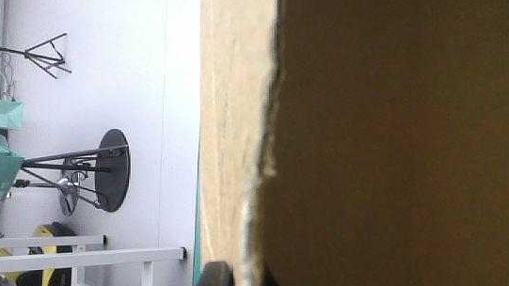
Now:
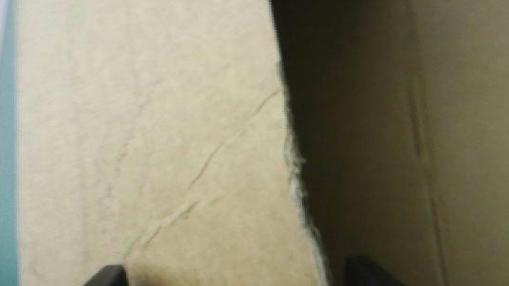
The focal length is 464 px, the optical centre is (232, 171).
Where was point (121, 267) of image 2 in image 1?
on the gripper
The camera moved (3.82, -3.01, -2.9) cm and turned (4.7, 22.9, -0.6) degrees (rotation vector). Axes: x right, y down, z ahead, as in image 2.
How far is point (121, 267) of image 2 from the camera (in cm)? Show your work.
Match in image 1: it moves with the camera, so can't triangulate
Estimated depth ≈ 11.2 cm
